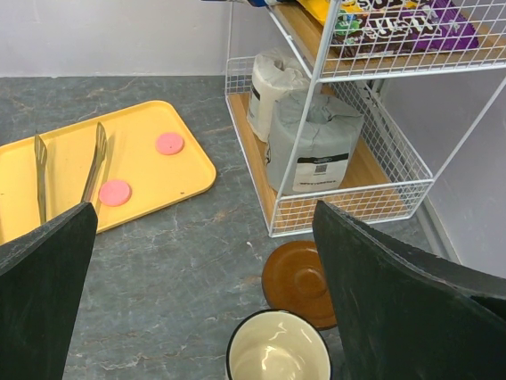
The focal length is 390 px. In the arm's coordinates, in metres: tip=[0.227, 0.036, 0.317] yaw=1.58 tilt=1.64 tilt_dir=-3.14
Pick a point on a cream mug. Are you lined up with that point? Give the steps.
Cream mug: at (277, 351)
Going straight down, the gripper lands: below the image
Gap right in the image ≈ 0.067 m
Gap up in the image ≈ 0.040 m
Image right, in the arm's axes = (cos(yaw), sin(yaw)) = (cos(1.58), sin(1.58)) = (-0.009, 1.000)
Image up, in the arm's axes = (-sin(yaw), cos(yaw)) = (-1.000, -0.009)
Move = gap right * image right + gap up * image up = 0.067 * (-0.009, 1.000) + 0.040 * (-1.000, -0.009) = (-0.041, 0.067) m
New position = tip + move = (0.227, 0.036) + (-0.041, 0.067) = (0.186, 0.103) m
Length of the move = sqrt((-0.041)^2 + 0.067^2) = 0.079 m
Lined up (within 0.02 m)? 0.079 >= 0.02, so no
